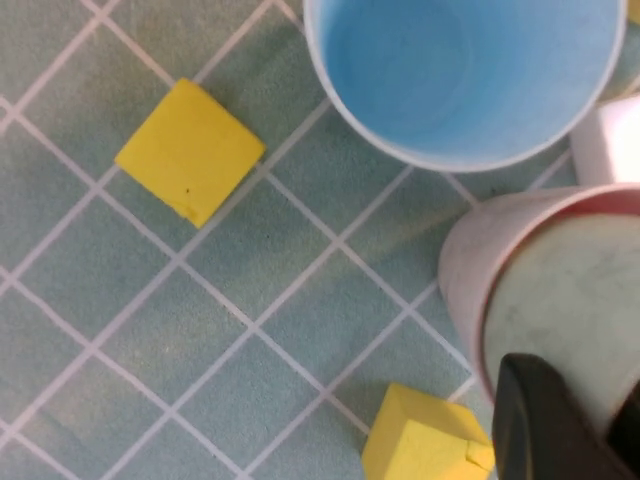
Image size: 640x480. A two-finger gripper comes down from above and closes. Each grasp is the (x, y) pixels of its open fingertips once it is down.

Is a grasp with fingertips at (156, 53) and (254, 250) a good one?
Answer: Yes

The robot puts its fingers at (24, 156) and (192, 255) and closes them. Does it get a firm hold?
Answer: No

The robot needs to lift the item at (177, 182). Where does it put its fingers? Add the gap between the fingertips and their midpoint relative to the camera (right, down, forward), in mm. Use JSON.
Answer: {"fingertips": [[155, 52], [254, 251]], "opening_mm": 80, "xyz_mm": [-43, -35, 226]}

